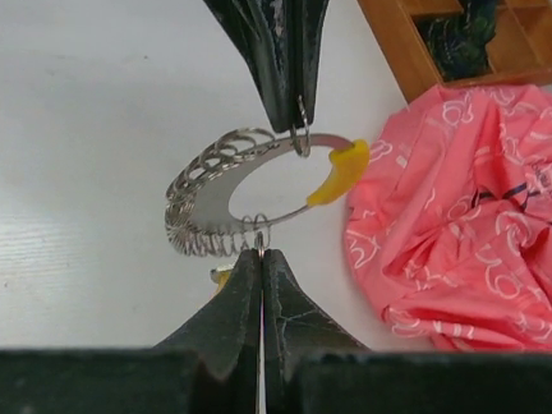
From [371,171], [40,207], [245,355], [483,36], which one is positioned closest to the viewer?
[245,355]

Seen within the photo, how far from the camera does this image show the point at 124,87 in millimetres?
407

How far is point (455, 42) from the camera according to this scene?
19.53 inches

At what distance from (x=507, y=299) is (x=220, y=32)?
1.140 feet

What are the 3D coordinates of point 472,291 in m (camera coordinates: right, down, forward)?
(0.159, 0.069, 0.405)

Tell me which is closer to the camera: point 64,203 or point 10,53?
point 64,203

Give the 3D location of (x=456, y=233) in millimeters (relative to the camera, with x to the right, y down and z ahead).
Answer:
(153, 22, 423)

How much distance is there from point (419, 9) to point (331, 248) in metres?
0.330

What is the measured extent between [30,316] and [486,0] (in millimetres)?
495

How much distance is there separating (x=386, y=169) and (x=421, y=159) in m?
0.030

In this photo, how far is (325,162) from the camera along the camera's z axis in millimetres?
461

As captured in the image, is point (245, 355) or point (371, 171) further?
point (371, 171)

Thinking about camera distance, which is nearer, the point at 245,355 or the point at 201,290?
the point at 245,355

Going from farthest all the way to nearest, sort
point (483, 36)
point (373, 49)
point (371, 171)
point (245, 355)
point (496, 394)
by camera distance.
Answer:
point (373, 49)
point (483, 36)
point (371, 171)
point (245, 355)
point (496, 394)

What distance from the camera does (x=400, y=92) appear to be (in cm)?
53.2

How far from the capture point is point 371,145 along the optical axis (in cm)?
45.9

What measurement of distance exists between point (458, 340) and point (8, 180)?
1.166ft

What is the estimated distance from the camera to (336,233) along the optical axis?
17.30 inches

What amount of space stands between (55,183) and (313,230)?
0.209 m

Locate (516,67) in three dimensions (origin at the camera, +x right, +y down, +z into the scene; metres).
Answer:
(0.282, -0.164, 0.583)

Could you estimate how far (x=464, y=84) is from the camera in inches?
19.76

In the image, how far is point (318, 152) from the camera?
462 millimetres

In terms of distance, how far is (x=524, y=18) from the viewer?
24.69 inches
